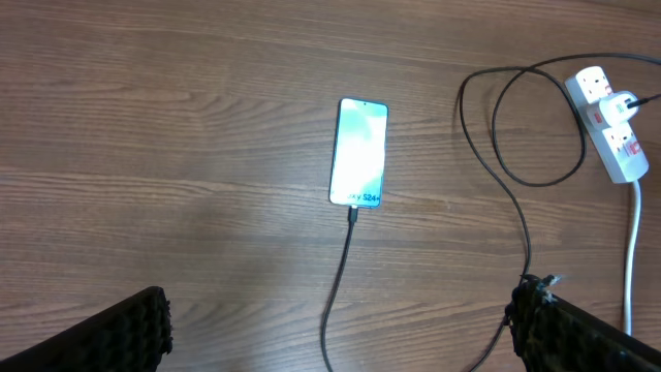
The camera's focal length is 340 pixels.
Are my finger tips less than 900 millimeters off from the phone?
[A] No
[B] Yes

B

